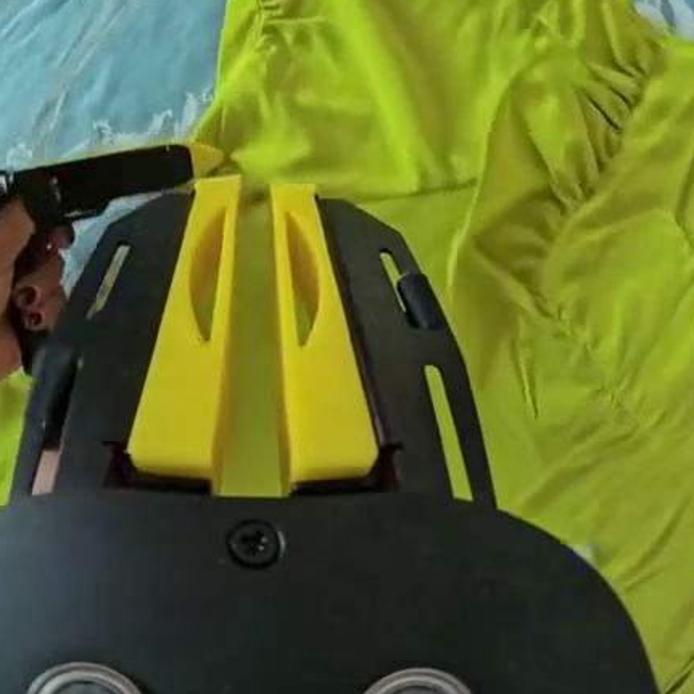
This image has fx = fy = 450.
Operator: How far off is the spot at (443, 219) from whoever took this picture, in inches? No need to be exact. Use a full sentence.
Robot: In this image, the depth of the spot at (443, 219) is roughly 10 in.
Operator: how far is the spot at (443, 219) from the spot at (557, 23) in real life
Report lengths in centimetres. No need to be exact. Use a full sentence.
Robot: The distance separating the spot at (557, 23) and the spot at (443, 219) is roughly 14 cm.
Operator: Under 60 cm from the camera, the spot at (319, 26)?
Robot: Yep
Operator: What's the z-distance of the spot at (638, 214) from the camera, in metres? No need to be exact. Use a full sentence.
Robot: Relative to the camera, the spot at (638, 214) sits at a depth of 0.24 m.
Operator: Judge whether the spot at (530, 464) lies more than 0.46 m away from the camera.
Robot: Nope
